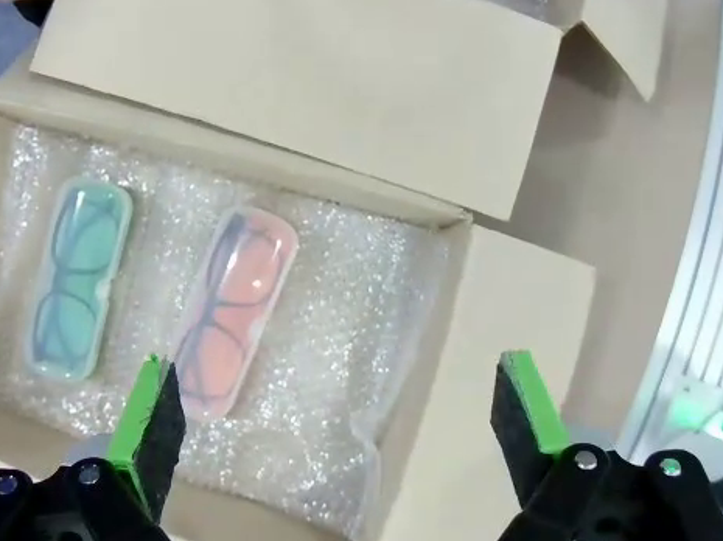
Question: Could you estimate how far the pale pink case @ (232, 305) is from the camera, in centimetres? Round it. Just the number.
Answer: 42

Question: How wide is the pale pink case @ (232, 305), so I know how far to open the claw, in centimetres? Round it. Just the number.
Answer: 6

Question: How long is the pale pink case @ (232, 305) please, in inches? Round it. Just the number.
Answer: 7

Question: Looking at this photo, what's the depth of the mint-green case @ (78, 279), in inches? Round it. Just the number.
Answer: 17

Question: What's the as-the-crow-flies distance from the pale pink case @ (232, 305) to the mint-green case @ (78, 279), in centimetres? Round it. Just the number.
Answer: 13

